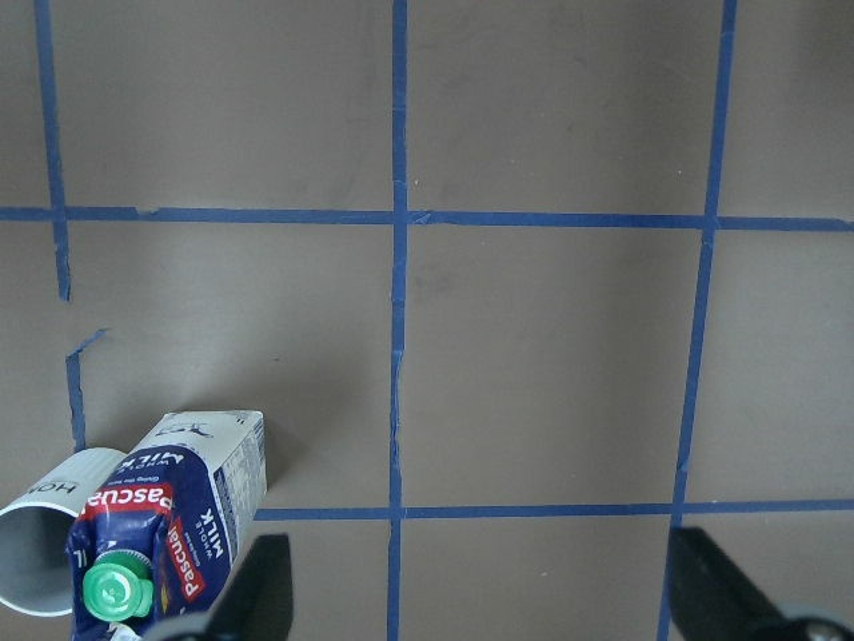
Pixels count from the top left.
The tool-frame vertical offset from the gripper line to the green cap comes out to 8.2 centimeters down.
The lateral correction needed for the green cap is to the left.
Along the camera's viewing axis, the green cap is 29.2 centimeters out.
